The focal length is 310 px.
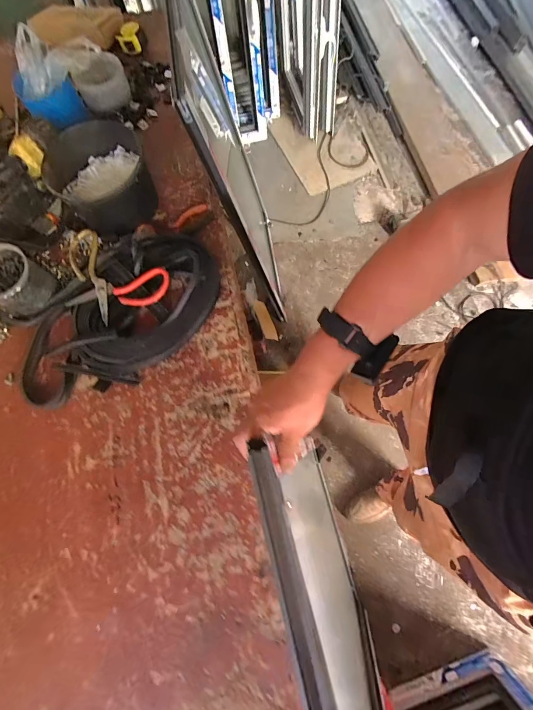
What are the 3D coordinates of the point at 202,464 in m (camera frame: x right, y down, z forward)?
(-0.103, 0.175, 0.504)

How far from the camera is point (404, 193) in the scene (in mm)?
1445

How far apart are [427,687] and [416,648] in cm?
9.7

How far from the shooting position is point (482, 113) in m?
1.402

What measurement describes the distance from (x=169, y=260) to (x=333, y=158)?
1299mm

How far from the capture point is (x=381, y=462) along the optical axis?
122.6 centimetres

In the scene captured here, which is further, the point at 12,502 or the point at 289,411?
the point at 12,502

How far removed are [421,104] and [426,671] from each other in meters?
2.209

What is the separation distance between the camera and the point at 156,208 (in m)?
0.652

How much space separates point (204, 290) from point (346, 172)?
1269 mm

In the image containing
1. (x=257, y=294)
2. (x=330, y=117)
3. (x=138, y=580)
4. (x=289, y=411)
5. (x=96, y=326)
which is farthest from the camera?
(x=330, y=117)

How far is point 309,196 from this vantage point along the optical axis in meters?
1.484

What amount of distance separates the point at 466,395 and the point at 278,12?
6.134 feet

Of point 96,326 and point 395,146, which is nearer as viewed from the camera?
point 96,326

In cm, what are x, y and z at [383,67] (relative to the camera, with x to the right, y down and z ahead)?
(52.5, -129.3, 140.8)

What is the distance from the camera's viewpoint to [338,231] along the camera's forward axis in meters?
1.481

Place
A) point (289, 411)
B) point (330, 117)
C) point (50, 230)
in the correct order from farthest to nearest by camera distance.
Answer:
1. point (330, 117)
2. point (50, 230)
3. point (289, 411)

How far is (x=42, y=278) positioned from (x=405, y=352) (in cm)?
67.8

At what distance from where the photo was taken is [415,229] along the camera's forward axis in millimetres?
320

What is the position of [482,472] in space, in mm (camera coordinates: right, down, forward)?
(227, 123, 330)

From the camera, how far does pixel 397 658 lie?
1.043 metres

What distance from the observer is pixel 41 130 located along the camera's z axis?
1.884ft
